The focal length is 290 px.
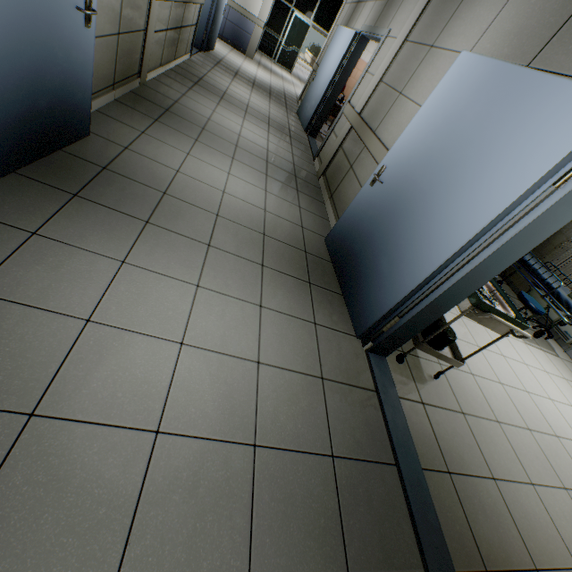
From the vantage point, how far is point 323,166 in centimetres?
498

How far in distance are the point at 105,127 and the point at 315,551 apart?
3783mm

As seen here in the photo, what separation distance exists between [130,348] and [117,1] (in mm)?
3359

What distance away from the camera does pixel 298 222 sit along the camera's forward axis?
139 inches

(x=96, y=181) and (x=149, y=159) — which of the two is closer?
(x=96, y=181)

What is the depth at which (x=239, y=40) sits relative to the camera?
1032cm

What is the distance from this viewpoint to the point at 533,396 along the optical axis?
3.44 metres

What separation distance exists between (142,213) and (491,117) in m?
2.60

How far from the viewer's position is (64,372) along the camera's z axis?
1336 millimetres

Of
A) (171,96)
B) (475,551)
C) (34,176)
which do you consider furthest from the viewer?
(171,96)

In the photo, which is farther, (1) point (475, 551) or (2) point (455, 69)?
(2) point (455, 69)

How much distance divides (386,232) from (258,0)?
1173 centimetres

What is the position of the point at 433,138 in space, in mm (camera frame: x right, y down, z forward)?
(1189, -1196, 2312)

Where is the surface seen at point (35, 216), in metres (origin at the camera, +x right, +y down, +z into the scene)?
(-1.59, -0.44, 1.81)

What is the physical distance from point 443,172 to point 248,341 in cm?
189

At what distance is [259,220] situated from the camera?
3.12 meters

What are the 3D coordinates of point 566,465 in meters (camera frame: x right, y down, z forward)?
(2.75, 1.76, 2.80)

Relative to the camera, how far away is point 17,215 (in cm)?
176

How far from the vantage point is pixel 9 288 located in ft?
4.80

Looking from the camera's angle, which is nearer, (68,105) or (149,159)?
(68,105)

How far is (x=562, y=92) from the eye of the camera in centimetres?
155

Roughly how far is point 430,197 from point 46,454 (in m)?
2.65

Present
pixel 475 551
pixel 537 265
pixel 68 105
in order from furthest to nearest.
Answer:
pixel 537 265 → pixel 68 105 → pixel 475 551
